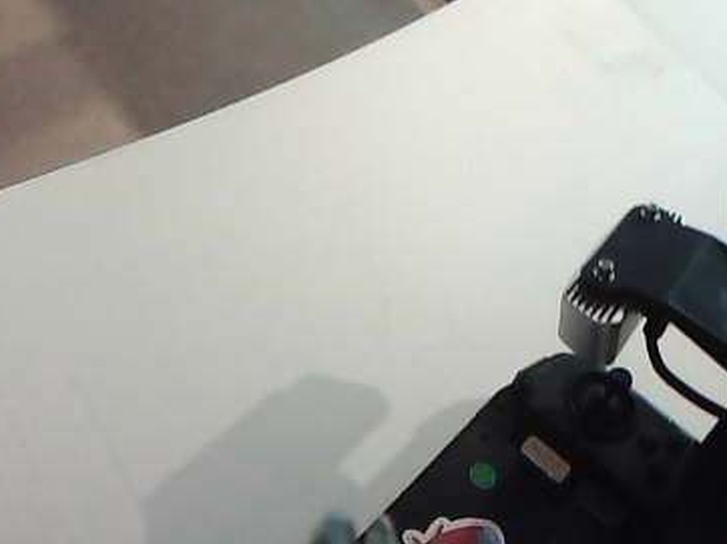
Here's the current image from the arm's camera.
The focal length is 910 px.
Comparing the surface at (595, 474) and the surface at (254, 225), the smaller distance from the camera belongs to the surface at (595, 474).
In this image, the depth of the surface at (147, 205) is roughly 41 cm.
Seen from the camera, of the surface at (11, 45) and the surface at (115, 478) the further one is the surface at (11, 45).
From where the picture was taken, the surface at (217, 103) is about 144 cm away.
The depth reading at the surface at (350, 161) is 46 cm.
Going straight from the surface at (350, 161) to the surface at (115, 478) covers 19 cm.
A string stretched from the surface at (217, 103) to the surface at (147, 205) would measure 107 cm.
